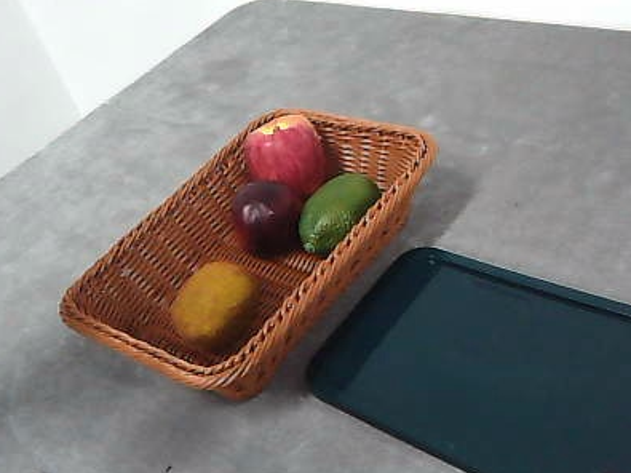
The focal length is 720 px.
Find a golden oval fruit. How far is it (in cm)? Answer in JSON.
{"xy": [214, 302], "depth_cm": 53.1}
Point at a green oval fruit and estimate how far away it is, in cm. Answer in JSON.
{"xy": [339, 211], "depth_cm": 56.4}
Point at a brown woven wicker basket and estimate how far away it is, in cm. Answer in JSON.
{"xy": [147, 278], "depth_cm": 60.5}
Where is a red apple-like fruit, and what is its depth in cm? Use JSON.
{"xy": [286, 151], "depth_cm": 60.9}
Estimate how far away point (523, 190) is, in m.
0.615
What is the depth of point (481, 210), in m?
0.610
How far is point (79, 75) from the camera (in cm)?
145.5
